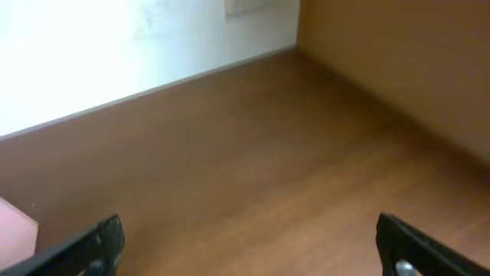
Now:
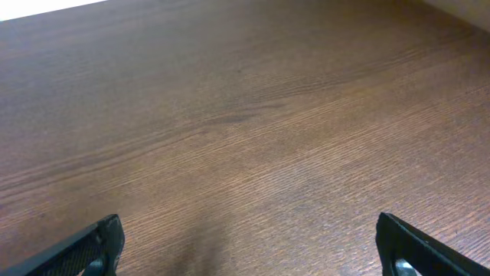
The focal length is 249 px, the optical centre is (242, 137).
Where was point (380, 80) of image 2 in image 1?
[337, 168]
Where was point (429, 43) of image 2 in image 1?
[374, 130]
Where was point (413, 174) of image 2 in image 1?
[359, 250]
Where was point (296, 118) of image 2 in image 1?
[276, 207]
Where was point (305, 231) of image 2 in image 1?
out of view
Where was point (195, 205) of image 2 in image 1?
out of view
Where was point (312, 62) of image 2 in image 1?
[287, 154]
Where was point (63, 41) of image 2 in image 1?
[90, 141]
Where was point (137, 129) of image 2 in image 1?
[159, 224]
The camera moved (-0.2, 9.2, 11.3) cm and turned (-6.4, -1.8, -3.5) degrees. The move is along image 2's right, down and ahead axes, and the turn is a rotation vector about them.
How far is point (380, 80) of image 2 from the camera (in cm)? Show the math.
Same point in image 1: (337, 168)
Lens distortion: small
Without the rotation = (337, 168) rotated by (6.4, 1.8, 3.5) degrees = (344, 146)
Shift in y = 146 - 80 = 66 px
Pixels from centre = 146 - 137 = 9 px
Depth = (focal length * move down - pixels from centre * move ahead) / shift = (249 * 9.2 - 9 * 11.3) / 66 = (2290.8 - 101.7) / 66 = 2189.1 / 66 = 33.2 cm
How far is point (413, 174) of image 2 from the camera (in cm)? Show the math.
Same point in image 1: (359, 250)
Lens distortion: small
Without the rotation = (359, 250) rotated by (6.4, 1.8, 3.5) degrees = (357, 226)
Shift in x = 357 - 413 = -56 px
Pixels from centre = 357 - 242 = 115 px
Depth = (focal length * move right - pixels from centre * move ahead) / shift = (249 * (-0.2) - 115 * 11.3) / (-56) = (-49.8 - 1299.5) / (-56) = -1349.3 / (-56) = 24.1 cm
